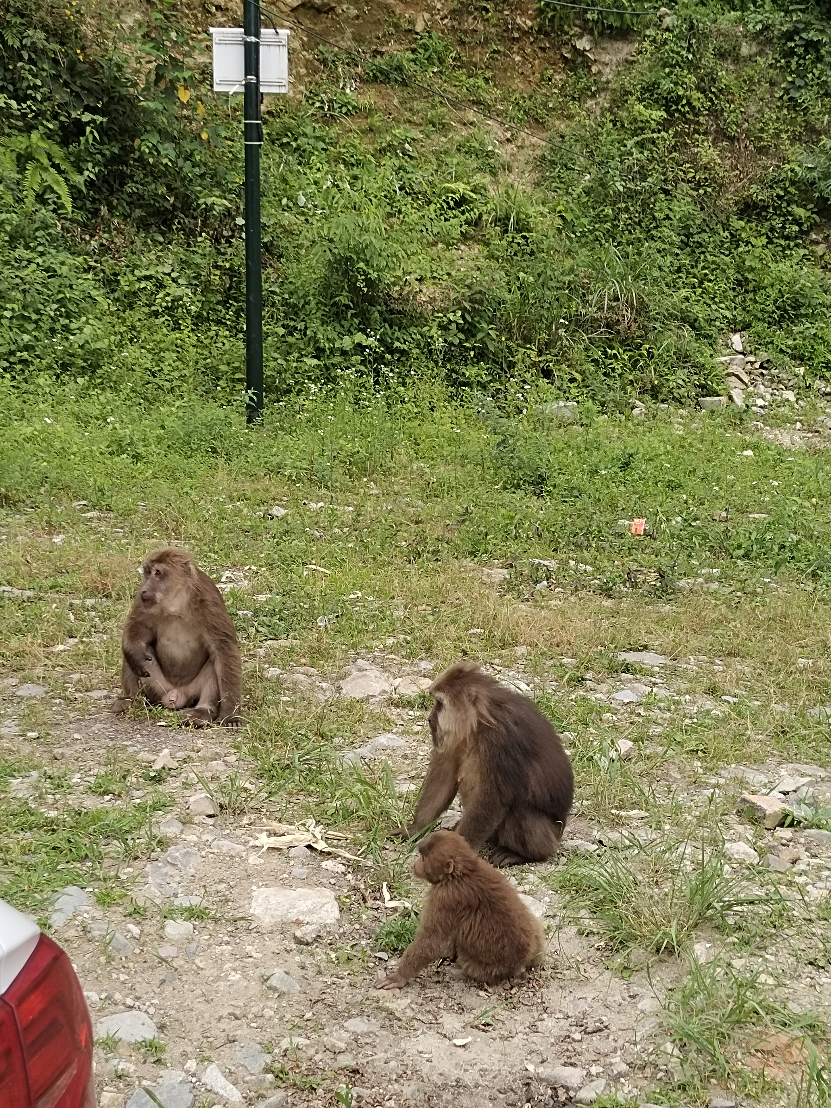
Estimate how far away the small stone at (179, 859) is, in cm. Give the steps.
Edges: (168, 849), (198, 865)
Real size ~ 13.0 cm
Size in pixels = sqrt((198 - 168)**2 + (865 - 849)**2) = 34 px
Focal length ~ 1160 px
Depth = focal length * real size / size in pixels = 1160 * 13.0 / 34 = 443.5 cm
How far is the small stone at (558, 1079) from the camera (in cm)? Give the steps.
Edges: (537, 1074), (584, 1081)
Real size ~ 14.2 cm
Size in pixels = sqrt((584 - 537)**2 + (1081 - 1074)**2) = 48 px
Depth = focal length * real size / size in pixels = 1160 * 14.2 / 48 = 343.2 cm
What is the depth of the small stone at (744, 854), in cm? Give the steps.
Edges: (724, 846), (759, 857)
Real size ~ 14.7 cm
Size in pixels = sqrt((759 - 724)**2 + (857 - 846)**2) = 37 px
Depth = focal length * real size / size in pixels = 1160 * 14.7 / 37 = 460.9 cm
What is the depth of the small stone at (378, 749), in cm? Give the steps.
Edges: (341, 758), (405, 740)
Real size ~ 32.0 cm
Size in pixels = sqrt((405 - 341)**2 + (758 - 740)**2) = 66 px
Depth = focal length * real size / size in pixels = 1160 * 32.0 / 66 = 562.4 cm
